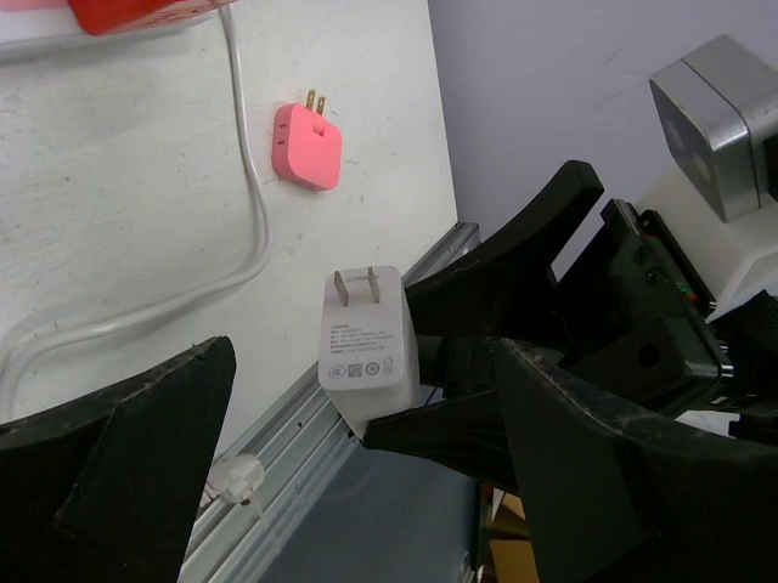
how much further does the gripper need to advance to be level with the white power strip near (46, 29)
Close to 125 mm.
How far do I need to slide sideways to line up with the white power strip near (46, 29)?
Approximately 133 mm to the left.
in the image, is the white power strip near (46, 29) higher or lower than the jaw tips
The white power strip near (46, 29) is higher in the image.
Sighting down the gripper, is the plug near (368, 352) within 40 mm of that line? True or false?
True.
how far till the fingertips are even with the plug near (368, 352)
Around 13 mm to go.
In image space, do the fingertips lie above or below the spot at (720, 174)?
The fingertips appear below the spot at (720, 174) in the shot.
